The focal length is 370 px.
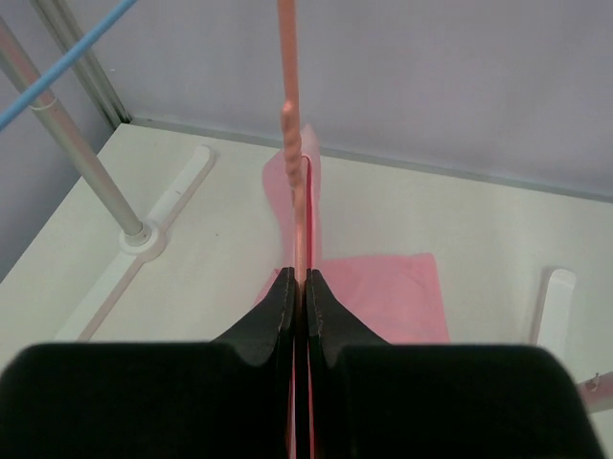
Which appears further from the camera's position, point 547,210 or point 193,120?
point 193,120

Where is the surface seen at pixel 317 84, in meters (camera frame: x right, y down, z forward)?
(0.014, -0.215, 0.538)

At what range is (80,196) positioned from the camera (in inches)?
23.34

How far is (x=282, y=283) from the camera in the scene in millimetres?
125

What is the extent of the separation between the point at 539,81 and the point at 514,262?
0.762ft

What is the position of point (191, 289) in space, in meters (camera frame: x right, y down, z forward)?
(-0.156, 0.075, 0.498)

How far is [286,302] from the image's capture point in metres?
0.107

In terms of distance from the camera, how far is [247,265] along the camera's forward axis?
515mm

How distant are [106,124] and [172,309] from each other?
417mm

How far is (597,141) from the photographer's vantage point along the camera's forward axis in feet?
1.641

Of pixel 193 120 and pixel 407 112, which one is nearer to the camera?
pixel 407 112

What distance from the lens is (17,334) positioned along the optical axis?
47.1 cm

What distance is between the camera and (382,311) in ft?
1.552

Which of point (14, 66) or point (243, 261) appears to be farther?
point (243, 261)

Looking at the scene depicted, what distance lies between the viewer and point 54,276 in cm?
51.5

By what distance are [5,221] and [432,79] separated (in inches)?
25.00

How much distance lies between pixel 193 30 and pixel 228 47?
51 mm
